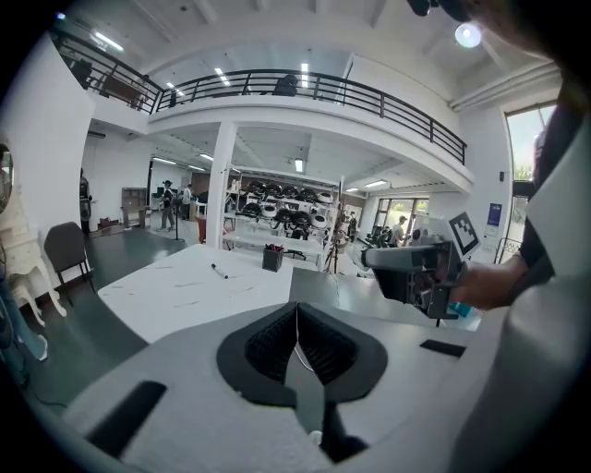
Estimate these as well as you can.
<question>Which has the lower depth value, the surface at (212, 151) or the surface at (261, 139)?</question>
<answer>The nearer one is the surface at (261, 139).</answer>
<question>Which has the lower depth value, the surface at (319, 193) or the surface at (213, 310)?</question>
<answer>The nearer one is the surface at (213, 310).</answer>
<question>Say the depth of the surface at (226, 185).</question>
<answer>Maybe 7.6 feet.</answer>
